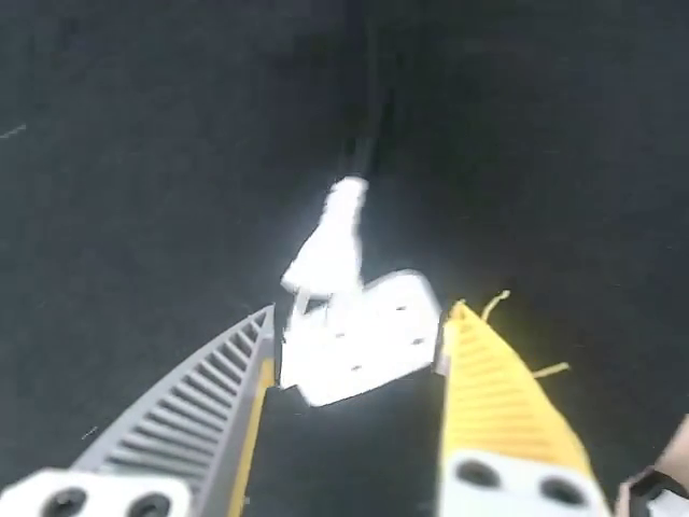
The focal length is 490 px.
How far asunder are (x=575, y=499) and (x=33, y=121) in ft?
0.64

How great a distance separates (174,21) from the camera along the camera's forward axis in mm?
176

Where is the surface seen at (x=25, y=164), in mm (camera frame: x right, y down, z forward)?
(-110, -31, 176)

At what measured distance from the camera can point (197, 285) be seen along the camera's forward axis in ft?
0.59

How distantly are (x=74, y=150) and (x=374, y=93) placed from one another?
11.0 centimetres

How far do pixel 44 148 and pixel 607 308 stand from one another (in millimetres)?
214

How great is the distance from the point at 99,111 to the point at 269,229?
74 mm

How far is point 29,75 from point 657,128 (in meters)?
0.23

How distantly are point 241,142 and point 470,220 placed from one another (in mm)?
89

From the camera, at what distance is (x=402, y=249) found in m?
0.18

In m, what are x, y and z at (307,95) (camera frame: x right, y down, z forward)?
(-0.009, -0.057, 0.179)

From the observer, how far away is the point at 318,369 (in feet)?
0.55

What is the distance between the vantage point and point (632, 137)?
0.599ft

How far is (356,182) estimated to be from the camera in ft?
0.59

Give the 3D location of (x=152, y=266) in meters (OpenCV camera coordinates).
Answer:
(-0.065, 0.005, 0.179)

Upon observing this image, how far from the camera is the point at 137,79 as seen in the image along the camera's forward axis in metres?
0.18

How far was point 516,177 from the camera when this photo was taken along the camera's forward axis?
182mm

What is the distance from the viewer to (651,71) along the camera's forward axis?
183 mm
